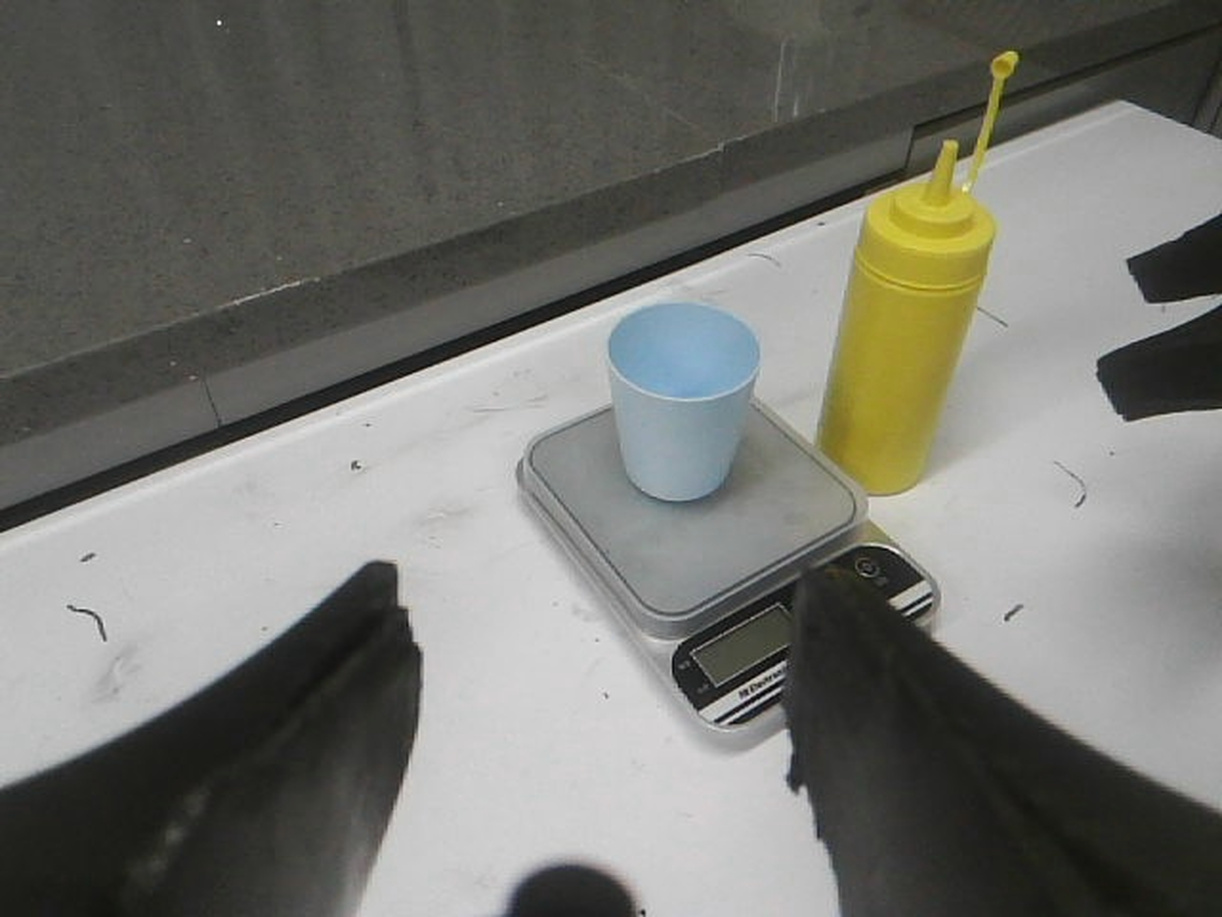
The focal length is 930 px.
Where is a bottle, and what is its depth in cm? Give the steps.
Position in the image: (927, 234)
Edges: (855, 250), (983, 283)
Apparent span = √((983 - 855)² + (283 - 250)²) = 132 px
Physical span ≈ 6.1 cm
Distance = focal length · physical span / apparent span = 930 · 6.1 / 132 = 43.0 cm
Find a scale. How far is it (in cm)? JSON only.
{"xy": [697, 577], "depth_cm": 45.1}
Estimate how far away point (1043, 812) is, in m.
0.067
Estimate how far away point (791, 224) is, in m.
0.768
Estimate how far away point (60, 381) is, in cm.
49.0
